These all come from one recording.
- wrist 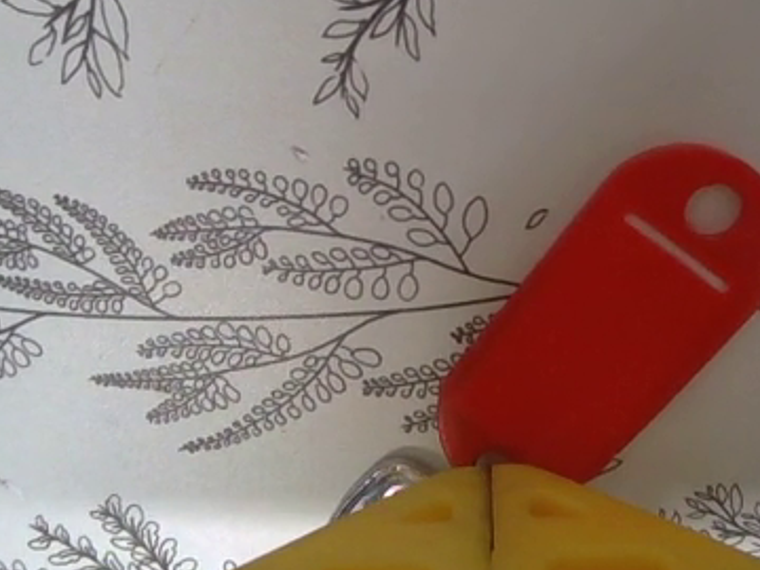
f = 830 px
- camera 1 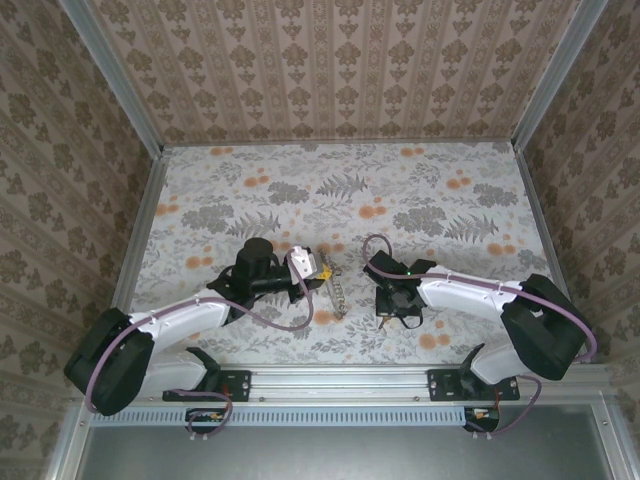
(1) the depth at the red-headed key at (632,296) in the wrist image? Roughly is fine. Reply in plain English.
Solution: Approximately 0.09 m.
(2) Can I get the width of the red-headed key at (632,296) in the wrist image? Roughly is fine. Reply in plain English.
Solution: Looks like 0.02 m.
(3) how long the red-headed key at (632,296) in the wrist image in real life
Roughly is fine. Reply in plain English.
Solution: Maybe 0.04 m.
